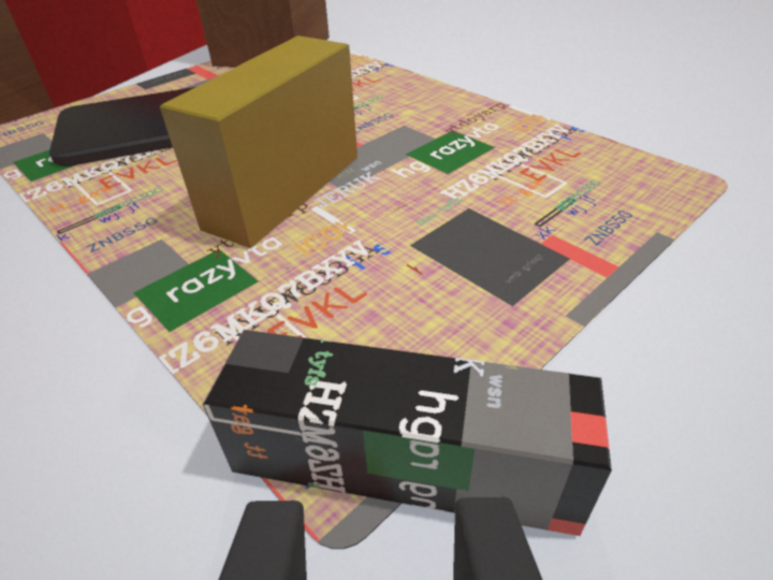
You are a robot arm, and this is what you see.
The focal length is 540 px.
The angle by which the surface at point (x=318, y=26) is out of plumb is 0 deg.
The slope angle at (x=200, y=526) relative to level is 0 deg.
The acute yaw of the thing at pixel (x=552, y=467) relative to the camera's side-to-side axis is 12 deg.
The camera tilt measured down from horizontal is 42 deg.
